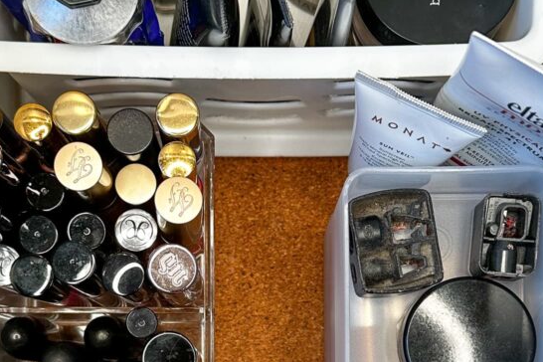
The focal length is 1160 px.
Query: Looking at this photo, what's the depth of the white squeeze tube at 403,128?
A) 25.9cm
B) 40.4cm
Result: B
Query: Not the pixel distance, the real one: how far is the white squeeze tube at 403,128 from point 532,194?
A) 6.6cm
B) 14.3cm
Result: A
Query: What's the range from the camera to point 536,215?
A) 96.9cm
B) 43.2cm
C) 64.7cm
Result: B
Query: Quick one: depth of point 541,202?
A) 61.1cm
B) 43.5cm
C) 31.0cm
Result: B
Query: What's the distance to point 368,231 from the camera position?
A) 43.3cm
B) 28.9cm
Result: A
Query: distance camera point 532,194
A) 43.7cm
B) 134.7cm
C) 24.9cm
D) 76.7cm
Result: A
